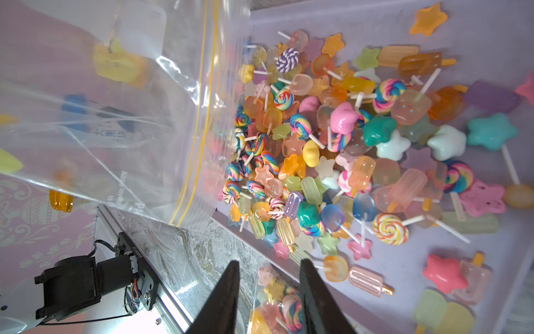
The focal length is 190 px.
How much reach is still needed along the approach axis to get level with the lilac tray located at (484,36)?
Looks like 96 millimetres.
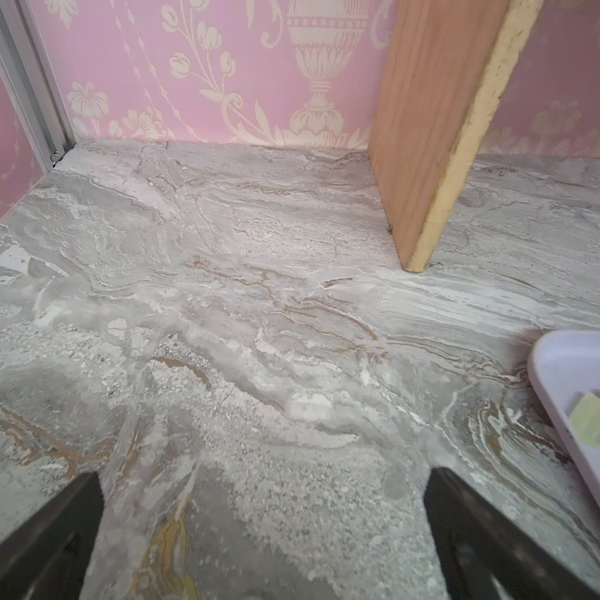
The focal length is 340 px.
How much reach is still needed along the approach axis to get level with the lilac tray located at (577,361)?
Looks like 93 millimetres.
